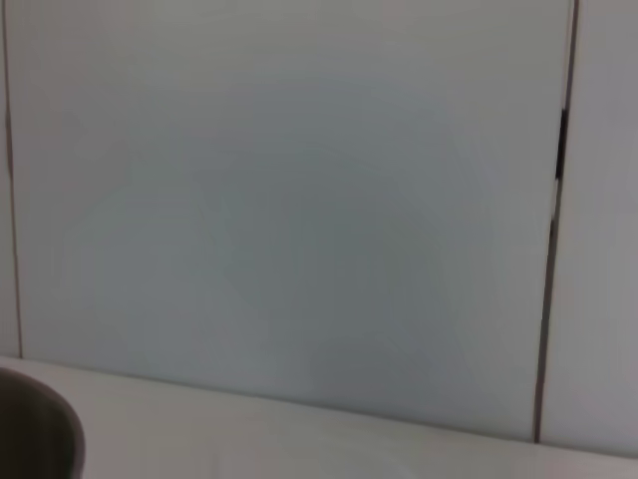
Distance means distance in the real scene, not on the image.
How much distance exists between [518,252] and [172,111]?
253 mm

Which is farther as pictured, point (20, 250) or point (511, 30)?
point (20, 250)

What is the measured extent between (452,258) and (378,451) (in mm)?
132

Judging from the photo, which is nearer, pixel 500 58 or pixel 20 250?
pixel 500 58

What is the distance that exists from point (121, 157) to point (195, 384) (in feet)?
0.590

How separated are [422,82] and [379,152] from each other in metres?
0.050

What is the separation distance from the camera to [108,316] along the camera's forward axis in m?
0.477

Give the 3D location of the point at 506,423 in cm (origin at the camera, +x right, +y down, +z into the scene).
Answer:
(12.2, 12.3, 40.9)

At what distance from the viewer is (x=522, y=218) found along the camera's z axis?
1.256 feet

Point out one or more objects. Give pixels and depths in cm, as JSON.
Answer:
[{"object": "pale wall", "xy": [299, 200], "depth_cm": 41.4}]

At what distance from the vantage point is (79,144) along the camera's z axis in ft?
1.484

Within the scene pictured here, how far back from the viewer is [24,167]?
1.545ft

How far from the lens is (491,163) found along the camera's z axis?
0.379 meters

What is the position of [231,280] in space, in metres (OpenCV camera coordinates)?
(-0.069, 0.029, 0.444)

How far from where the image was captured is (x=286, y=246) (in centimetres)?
42.6

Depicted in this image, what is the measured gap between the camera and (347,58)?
1.279ft

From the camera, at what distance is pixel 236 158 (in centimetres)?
41.8
